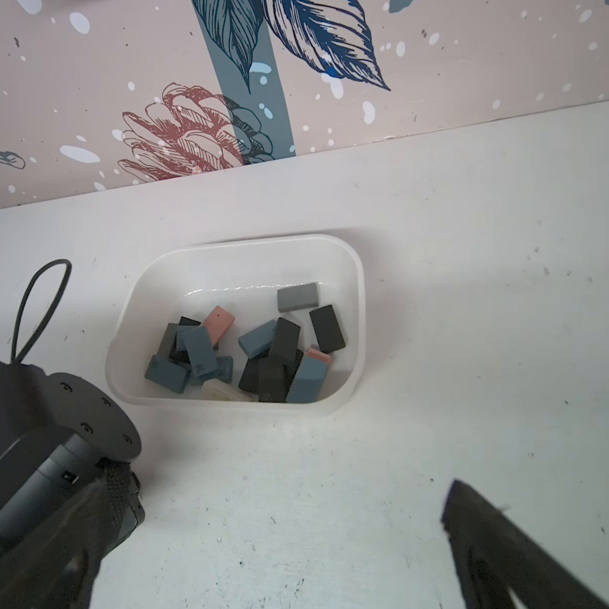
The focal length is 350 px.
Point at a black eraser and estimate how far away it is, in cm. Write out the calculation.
Location: (321, 317)
Endpoints: (320, 308), (334, 351)
Apparent size = √((334 - 320)² + (351 - 308)²) = 45 px
Actual size ≈ 4.6 cm
Distance = focal length × actual size / apparent size = 350 × 4.6 / 45 = 35.8 cm
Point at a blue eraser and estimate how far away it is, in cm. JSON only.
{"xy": [164, 373], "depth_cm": 36.8}
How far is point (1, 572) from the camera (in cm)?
6.4
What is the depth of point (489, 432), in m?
0.282
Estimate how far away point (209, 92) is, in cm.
49.1
